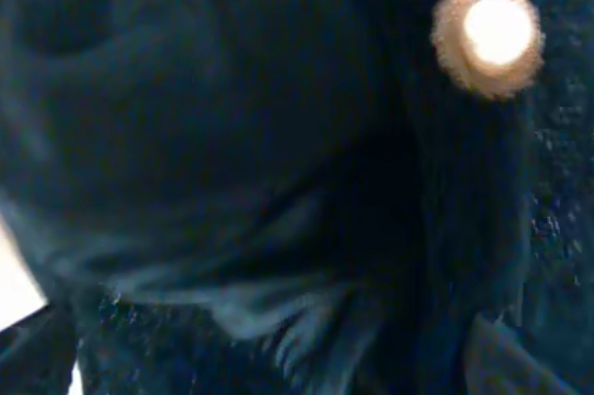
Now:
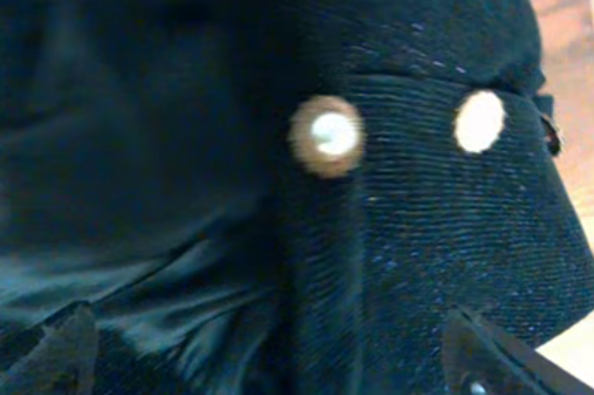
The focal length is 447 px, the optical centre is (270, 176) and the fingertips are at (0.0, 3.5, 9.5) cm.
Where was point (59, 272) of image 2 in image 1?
[138, 230]
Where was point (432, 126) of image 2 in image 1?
out of view
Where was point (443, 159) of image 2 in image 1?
out of view
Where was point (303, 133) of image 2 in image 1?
[454, 32]
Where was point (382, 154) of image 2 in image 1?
[566, 73]
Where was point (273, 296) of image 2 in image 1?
[388, 285]
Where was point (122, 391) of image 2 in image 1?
[212, 379]
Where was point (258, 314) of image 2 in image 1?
[369, 306]
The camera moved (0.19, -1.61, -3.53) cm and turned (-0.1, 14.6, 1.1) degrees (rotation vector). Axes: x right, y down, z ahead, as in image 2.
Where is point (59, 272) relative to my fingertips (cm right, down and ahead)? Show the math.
In image 1: (138, 230)
Lens distortion: small
Without the rotation = (138, 230) rotated by (0.1, -14.6, -1.1) degrees = (2, 240)
Parallax in x = 2 - 59 = -57 px
Pixels from centre = 2 - 270 = -268 px
Depth = (focal length * move right - pixels from centre * move ahead) / parallax = (447 * 0.19 - (-268) * (-3.53)) / (-57) = (84.93 - 946.04) / (-57) = -861.11 / (-57) = 15.1 cm
Right of the camera = (x - centre x) * depth / focal length = (59 - 270) * 15.1 / 447 = -7.1 cm
Down from the camera = (y - centre y) * depth / focal length = (272 - 176) * 15.1 / 447 = 3.2 cm
Offset = (right, down, depth) - fingertips = (-7.1, 3.2, 15.1) - (0.0, 3.5, 9.5) = (-7.1, -0.3, 5.6) cm
Between the fingers? no
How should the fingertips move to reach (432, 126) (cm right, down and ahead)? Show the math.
In image 1: out of view, so can't triangulate
Depth by eye ≈ 15.6 cm
Right of the camera = (x - centre x) * depth / focal length = (432 - 270) * 15.6 / 447 = 5.7 cm
Down from the camera = (y - centre y) * depth / focal length = (126 - 176) * 15.6 / 447 = -1.7 cm
Offset = (right, down, depth) - fingertips = (5.7, -1.7, 15.6) - (0.0, 3.5, 9.5) = (5.7, -5.2, 6.1) cm
Between the fingers? no
